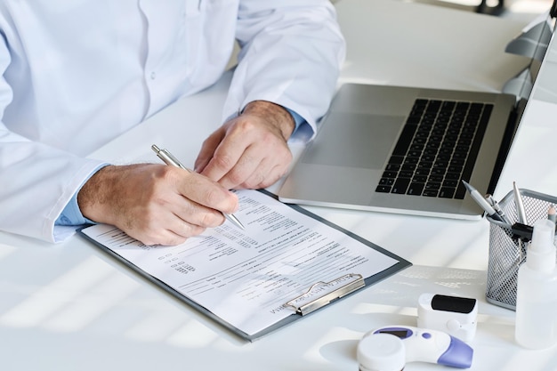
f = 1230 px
distance the laptop keyboard seen at (x=436, y=149) to the clipboard seen at (x=291, y=302) (feet): 1.3
est. distance the digital thermometer seen at (x=430, y=346) to the spot at pixel (x=276, y=267) (feet): 0.7
farther target (the laptop, the clipboard seen at (x=291, y=302)): laptop
distance camera to the digital thermometer (feet): 4.0
